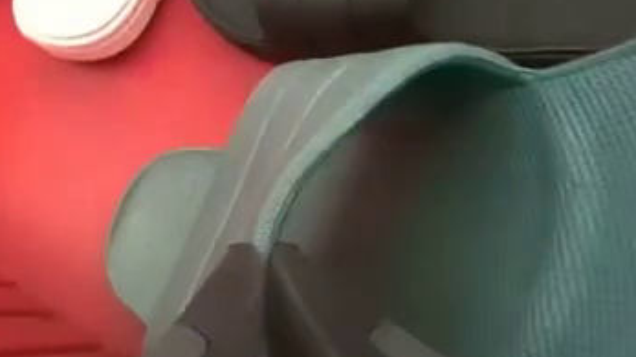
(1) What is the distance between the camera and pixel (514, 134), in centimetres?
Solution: 15.1 centimetres
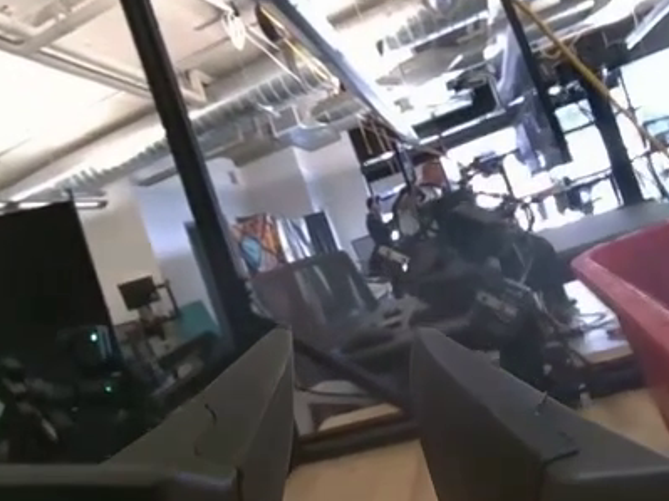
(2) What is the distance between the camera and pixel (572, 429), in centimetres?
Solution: 6.7 centimetres
